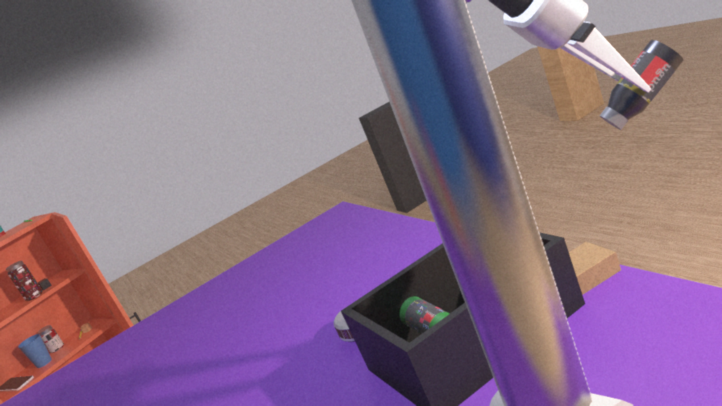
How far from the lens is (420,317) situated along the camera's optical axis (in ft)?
3.067

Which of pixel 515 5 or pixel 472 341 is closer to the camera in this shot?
pixel 515 5

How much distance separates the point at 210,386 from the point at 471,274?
0.822 meters

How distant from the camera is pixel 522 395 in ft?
1.747

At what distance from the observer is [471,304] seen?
520 millimetres

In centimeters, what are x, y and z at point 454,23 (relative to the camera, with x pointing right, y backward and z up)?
(6.7, -43.4, 12.7)

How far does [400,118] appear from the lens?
0.473 metres

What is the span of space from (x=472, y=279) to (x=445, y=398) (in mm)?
391

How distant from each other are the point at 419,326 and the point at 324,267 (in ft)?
1.869

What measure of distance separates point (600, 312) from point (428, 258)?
0.278 metres

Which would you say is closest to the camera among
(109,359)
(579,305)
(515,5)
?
(515,5)

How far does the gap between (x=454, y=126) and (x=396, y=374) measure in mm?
533

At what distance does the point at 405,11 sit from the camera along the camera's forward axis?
1.394 feet

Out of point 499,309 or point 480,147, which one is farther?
point 499,309

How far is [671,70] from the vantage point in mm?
694

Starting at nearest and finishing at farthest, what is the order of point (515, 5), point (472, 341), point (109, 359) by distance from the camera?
1. point (515, 5)
2. point (472, 341)
3. point (109, 359)

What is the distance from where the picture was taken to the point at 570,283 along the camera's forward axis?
0.921 m

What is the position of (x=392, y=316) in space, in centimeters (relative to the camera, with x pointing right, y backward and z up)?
(5.2, -100.3, -18.6)

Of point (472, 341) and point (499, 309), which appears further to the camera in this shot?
point (472, 341)

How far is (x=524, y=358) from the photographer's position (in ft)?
1.687

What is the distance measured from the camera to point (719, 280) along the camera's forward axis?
6.927 ft

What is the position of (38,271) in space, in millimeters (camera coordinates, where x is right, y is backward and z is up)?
(-1340, -2540, -286)

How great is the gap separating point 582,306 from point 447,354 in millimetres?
253
